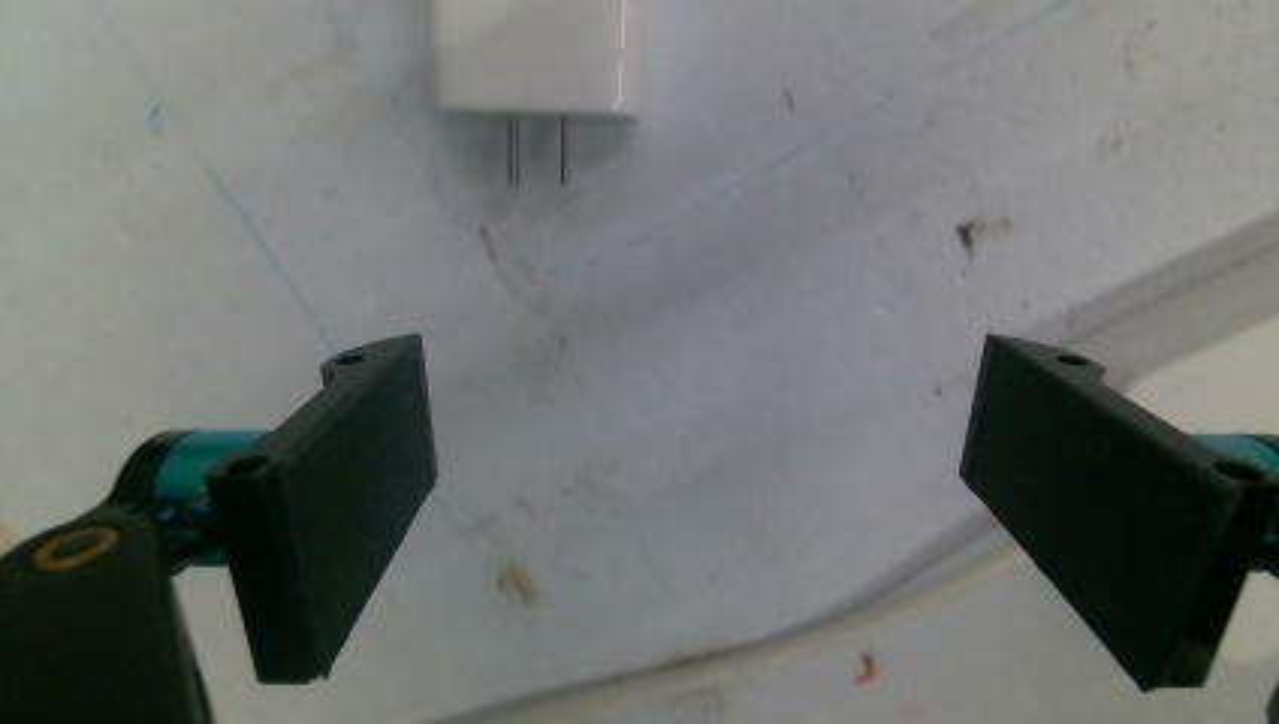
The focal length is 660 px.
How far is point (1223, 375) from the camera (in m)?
0.143
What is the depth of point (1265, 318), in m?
0.142
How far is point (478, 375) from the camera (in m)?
0.186
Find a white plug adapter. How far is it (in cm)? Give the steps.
Position in the image: (538, 55)
Opposite edges: (438, 92), (634, 92)
Size in pixels = 634 − 438 = 196 px
Actual size ≈ 4.8 cm
Depth = focal length × actual size / size in pixels = 660 × 4.8 / 196 = 16.2 cm
